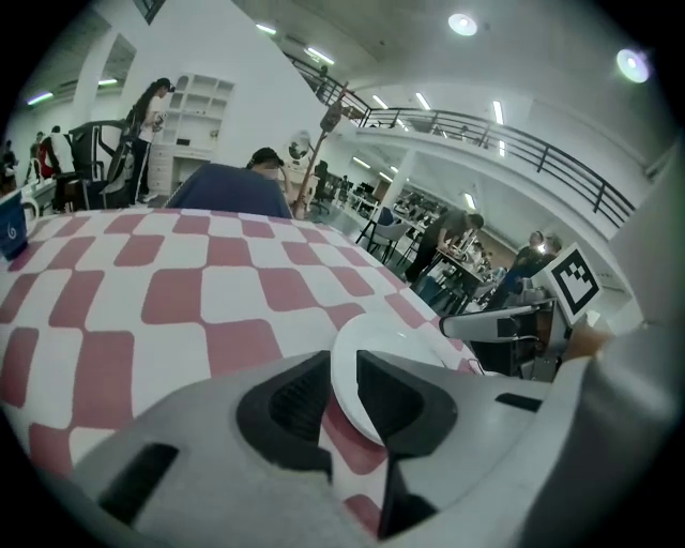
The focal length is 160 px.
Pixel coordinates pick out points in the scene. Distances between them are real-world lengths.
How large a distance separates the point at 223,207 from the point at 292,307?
0.45 metres

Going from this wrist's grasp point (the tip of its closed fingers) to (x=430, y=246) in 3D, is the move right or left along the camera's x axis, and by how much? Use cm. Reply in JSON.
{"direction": "right", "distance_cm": 116.6}

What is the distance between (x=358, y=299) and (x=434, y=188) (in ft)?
17.82

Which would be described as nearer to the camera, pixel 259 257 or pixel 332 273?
pixel 259 257

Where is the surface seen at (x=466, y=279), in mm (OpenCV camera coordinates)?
(1384, 76, 1560)

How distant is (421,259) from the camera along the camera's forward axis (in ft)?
7.04

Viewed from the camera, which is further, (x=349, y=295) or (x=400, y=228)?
(x=400, y=228)

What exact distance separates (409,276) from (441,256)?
730mm

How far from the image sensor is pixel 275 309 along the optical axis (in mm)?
177

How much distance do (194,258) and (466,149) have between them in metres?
4.16

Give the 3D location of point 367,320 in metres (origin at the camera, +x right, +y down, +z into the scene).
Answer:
(0.034, 0.065, 0.216)

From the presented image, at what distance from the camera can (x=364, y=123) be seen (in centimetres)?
425.8

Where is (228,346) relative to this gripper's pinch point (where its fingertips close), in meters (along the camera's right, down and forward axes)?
(-0.111, 0.013, 0.011)

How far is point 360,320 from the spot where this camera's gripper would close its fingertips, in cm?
10.0

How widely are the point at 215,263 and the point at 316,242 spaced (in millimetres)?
224

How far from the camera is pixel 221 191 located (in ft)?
1.28

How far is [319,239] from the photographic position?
398 mm

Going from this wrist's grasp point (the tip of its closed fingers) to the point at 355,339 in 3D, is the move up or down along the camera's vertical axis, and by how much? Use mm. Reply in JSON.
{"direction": "down", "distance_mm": 24}

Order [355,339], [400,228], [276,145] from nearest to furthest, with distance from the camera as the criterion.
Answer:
1. [355,339]
2. [400,228]
3. [276,145]

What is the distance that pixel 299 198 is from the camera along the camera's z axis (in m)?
1.38

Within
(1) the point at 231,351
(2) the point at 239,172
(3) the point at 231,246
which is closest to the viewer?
(1) the point at 231,351

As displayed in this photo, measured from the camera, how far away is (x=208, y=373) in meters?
0.10

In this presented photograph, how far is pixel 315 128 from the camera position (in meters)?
2.69

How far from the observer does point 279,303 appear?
0.616 ft

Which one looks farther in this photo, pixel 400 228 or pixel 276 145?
pixel 276 145

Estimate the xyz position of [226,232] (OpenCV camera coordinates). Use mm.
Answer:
(-214, -74, 255)

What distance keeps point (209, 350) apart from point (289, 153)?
146.97 inches
